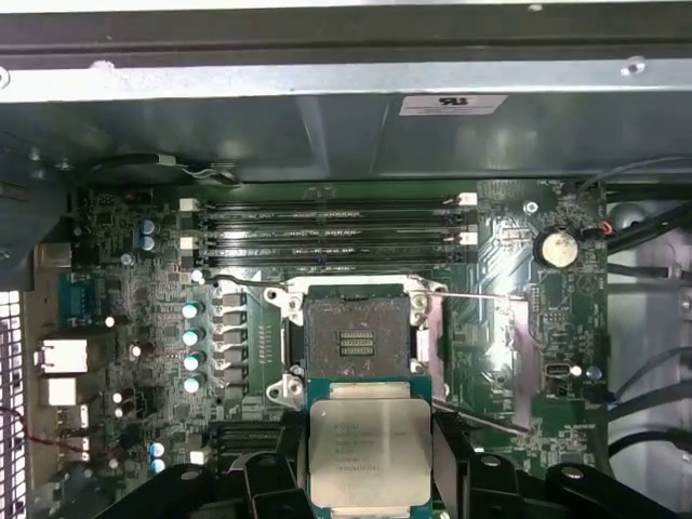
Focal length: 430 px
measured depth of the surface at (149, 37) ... 3.6 inches
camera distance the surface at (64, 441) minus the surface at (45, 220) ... 1.5 inches
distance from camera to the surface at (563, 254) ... 9.3 inches
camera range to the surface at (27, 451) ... 8.2 inches
